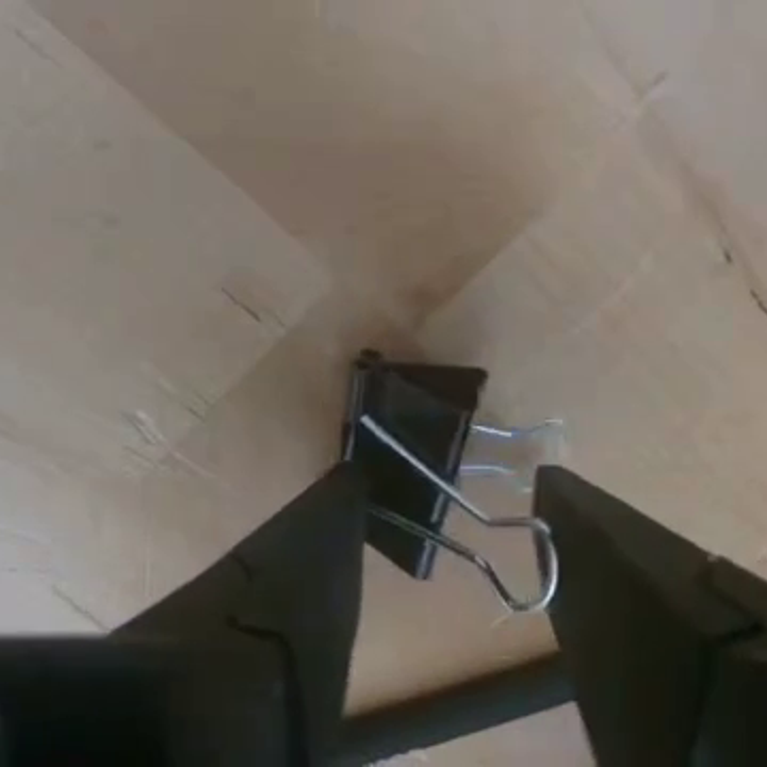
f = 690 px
### From the gripper's perspective, how far above or below its aim is the black binder clip located at 414,401 in mm?
Up 17 millimeters.

### Quick one: lateral offset from the jaws to the black binder clip located at 414,401 in mm?
Left 7 millimeters.

### the depth at the black binder clip located at 414,401 in mm?
103 millimeters.

